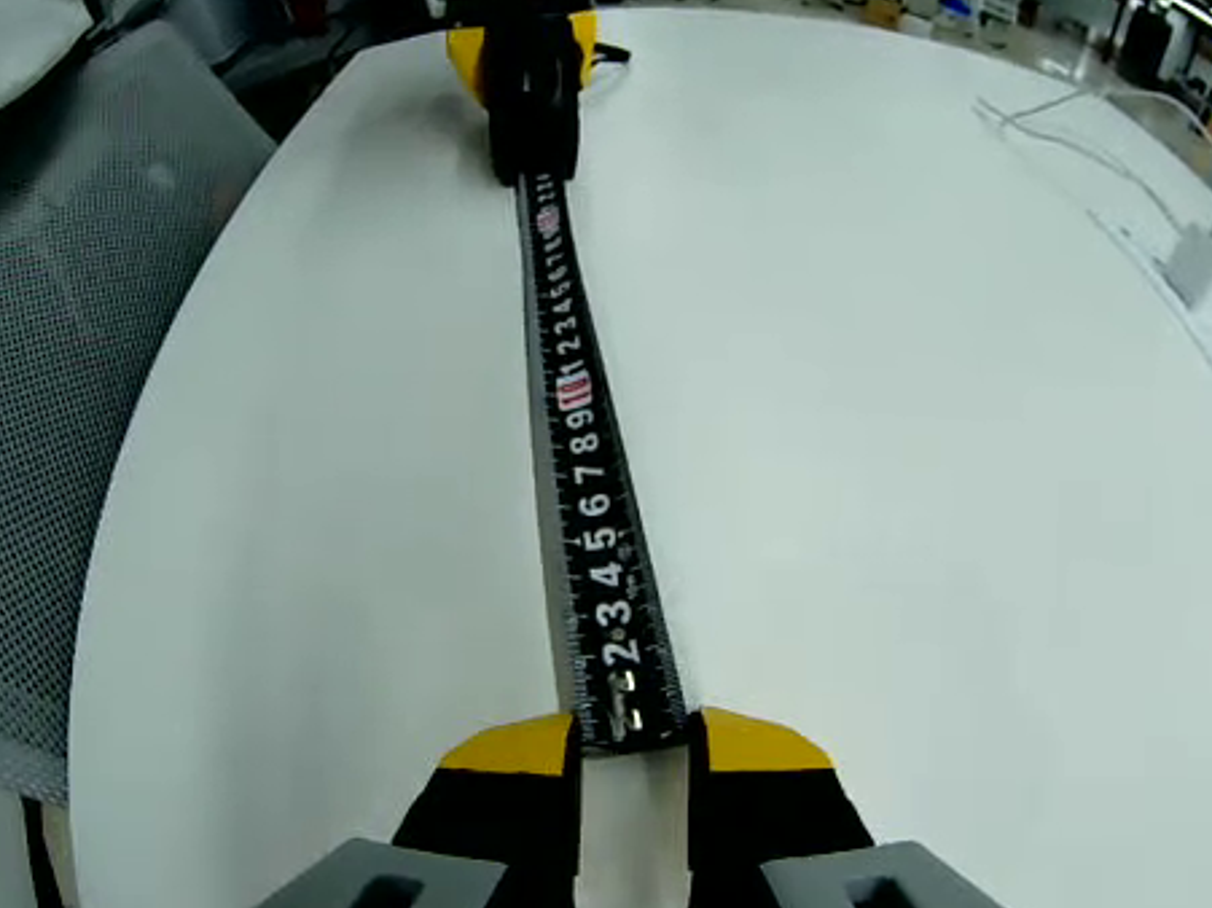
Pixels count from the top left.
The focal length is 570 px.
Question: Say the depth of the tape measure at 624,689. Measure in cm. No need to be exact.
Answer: 12 cm

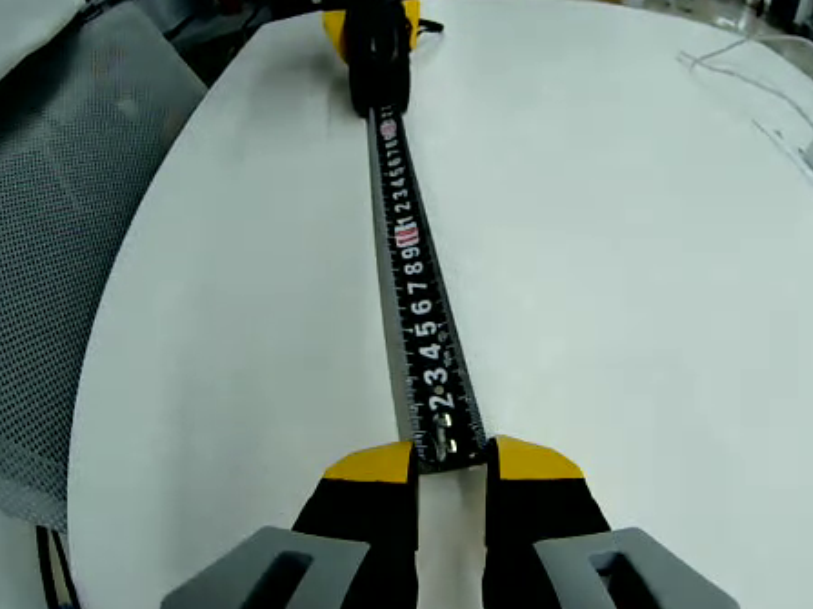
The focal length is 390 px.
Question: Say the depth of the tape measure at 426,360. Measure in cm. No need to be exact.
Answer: 14 cm

